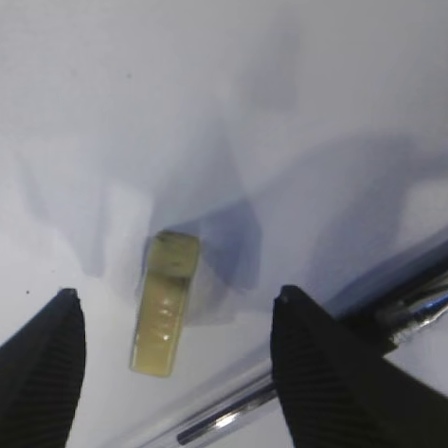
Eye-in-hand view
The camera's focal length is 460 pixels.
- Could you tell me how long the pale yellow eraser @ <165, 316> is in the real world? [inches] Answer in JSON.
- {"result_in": 1.5}
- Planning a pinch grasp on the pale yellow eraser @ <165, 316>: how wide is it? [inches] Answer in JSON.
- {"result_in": 0.4}
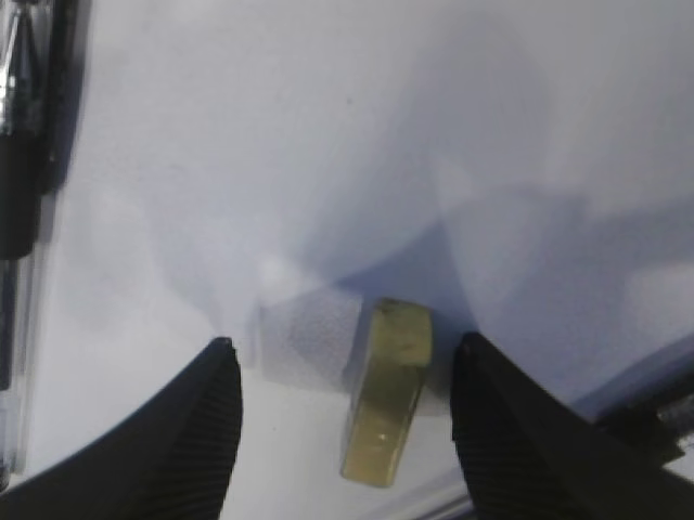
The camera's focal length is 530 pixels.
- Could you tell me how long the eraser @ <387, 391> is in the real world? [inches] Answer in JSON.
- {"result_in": 1.5}
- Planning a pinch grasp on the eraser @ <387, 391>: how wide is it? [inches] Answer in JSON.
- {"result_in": 0.5}
